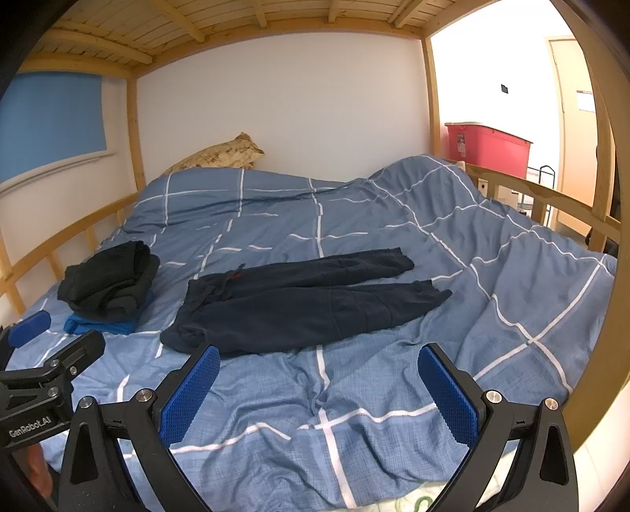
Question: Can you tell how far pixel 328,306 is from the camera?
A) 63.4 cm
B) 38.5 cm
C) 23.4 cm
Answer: B) 38.5 cm

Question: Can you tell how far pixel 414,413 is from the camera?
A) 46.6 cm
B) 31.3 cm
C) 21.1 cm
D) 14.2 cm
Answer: C) 21.1 cm

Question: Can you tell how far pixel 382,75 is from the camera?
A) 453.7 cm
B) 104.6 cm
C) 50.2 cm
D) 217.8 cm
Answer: B) 104.6 cm

